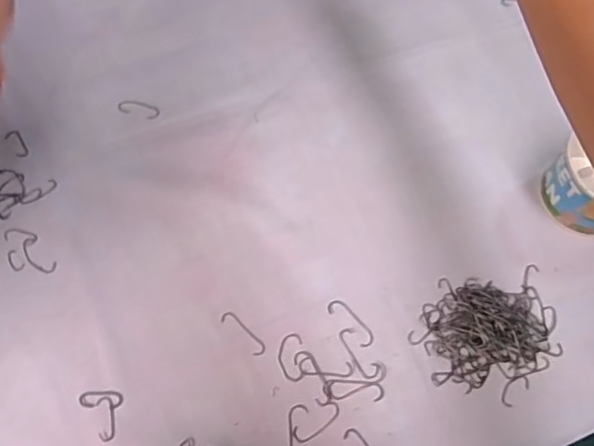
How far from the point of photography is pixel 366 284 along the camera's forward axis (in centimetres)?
48.9

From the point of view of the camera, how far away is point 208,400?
447 mm

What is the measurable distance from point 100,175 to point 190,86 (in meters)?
0.126

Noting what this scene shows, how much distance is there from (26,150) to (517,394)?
0.484 meters

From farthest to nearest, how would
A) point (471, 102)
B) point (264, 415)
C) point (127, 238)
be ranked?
point (471, 102)
point (127, 238)
point (264, 415)

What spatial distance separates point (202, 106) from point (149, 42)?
9.5 centimetres

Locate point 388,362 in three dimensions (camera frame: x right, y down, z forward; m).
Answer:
(0.076, 0.117, 0.464)

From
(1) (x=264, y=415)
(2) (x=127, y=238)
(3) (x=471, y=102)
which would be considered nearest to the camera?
(1) (x=264, y=415)

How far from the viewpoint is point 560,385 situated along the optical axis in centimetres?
46.1

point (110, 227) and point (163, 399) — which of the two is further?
point (110, 227)

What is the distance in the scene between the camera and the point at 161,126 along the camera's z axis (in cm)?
53.8

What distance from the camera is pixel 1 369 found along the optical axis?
447 millimetres

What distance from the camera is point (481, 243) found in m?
0.509

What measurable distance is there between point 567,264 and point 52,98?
1.657 ft

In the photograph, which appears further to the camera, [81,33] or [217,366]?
[81,33]

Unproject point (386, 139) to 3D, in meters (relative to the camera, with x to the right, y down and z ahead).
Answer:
(0.088, -0.082, 0.544)

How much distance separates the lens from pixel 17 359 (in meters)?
0.450

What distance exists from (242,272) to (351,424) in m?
0.155

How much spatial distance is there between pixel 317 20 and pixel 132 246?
0.301 meters

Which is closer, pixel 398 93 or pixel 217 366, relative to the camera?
pixel 217 366

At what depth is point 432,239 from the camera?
50.5 cm

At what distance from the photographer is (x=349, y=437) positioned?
440 mm

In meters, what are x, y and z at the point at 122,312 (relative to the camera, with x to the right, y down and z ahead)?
(-0.148, 0.076, 0.470)
